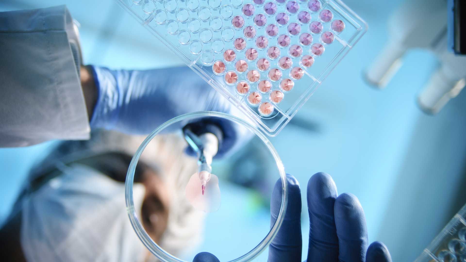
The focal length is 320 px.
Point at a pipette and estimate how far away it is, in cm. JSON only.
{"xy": [203, 176], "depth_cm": 20.8}
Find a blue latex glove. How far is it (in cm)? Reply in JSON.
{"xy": [326, 226], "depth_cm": 22.3}
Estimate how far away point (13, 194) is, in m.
0.321
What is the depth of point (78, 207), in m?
0.298
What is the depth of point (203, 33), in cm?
20.9
